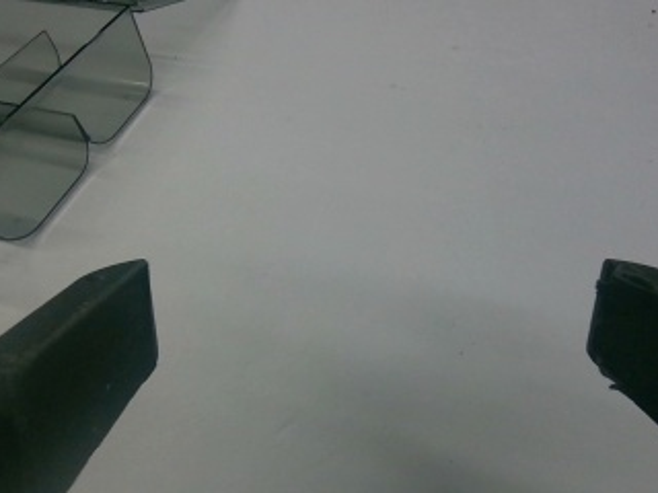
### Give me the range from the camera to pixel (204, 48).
Roughly 27 centimeters from the viewpoint.

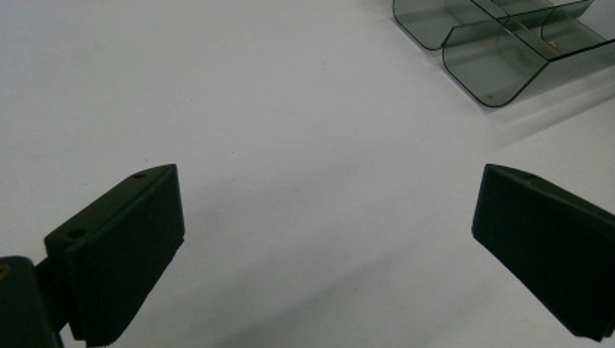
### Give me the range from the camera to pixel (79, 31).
Roughly 18 centimeters from the viewpoint.

